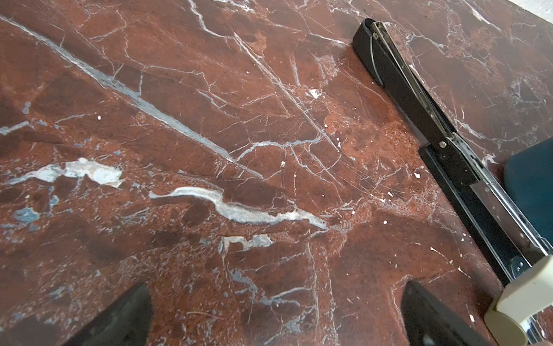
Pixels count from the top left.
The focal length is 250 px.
the spot at pixel (x=503, y=303) depth value: 20.1 cm
foreground pick, the spot at pixel (x=370, y=39) vs the spot at pixel (x=481, y=90): the spot at pixel (x=370, y=39)
estimated depth of the spot at pixel (x=340, y=44): 27.4 cm
camera range to the spot at pixel (x=542, y=245): 22.1 cm
depth at the spot at pixel (x=527, y=66): 40.9 cm
